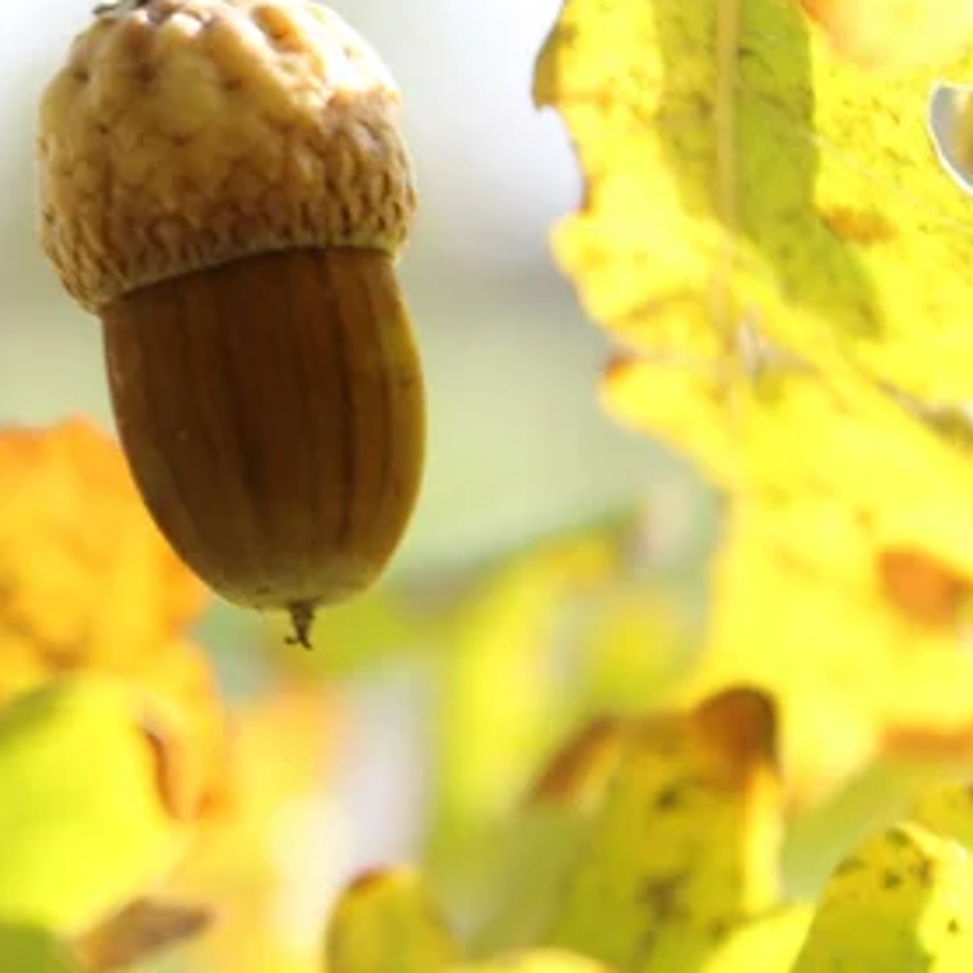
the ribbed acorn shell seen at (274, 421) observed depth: 17.9 centimetres.
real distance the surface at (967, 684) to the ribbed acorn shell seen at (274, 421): 6.6 centimetres.
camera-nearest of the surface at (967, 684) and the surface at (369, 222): The surface at (369, 222).
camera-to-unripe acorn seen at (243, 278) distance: 18.8 centimetres.
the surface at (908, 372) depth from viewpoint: 19.2 centimetres.
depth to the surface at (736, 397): 20.4 centimetres.
